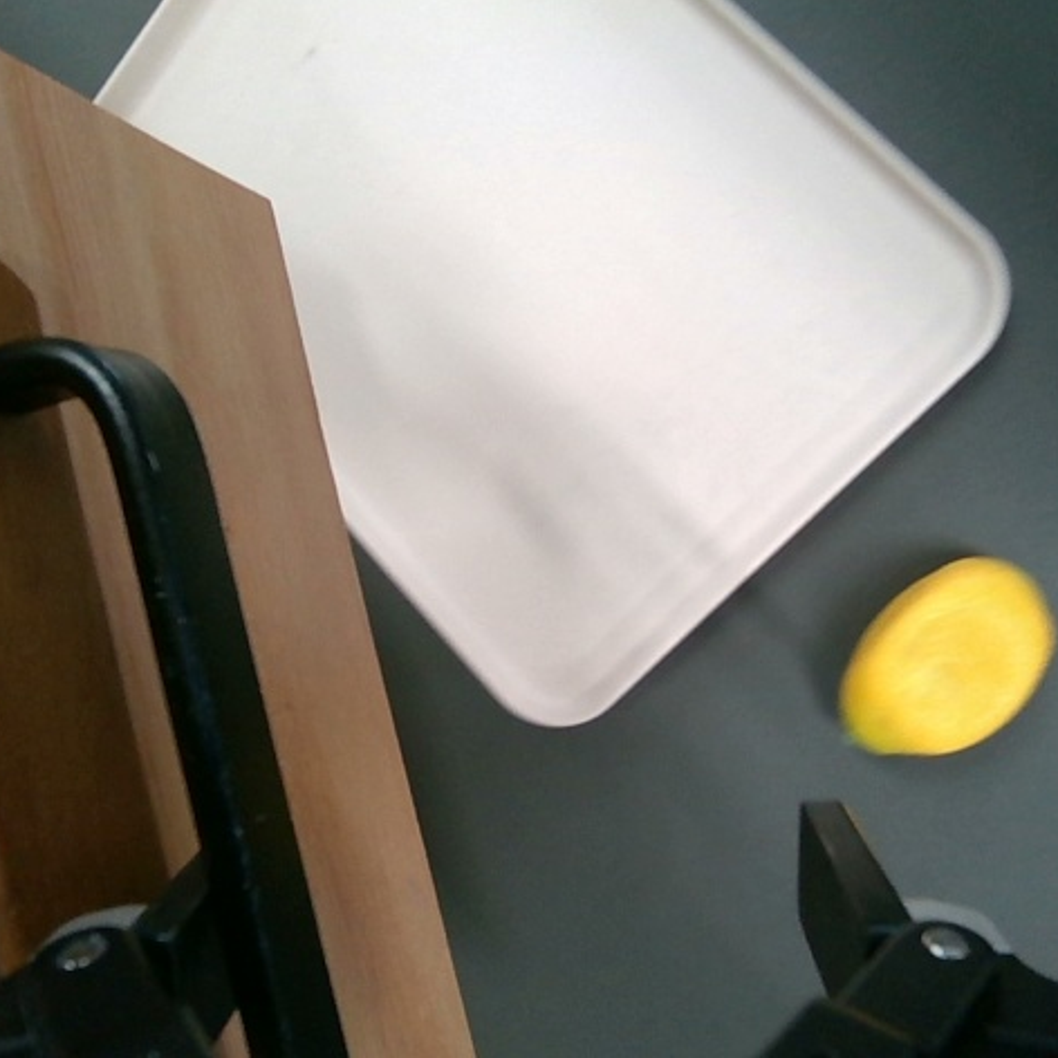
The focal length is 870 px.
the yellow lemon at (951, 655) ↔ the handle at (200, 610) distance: 25.4 cm
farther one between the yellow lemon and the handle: The yellow lemon
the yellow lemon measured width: 5.5 cm
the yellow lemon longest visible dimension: 8.4 cm
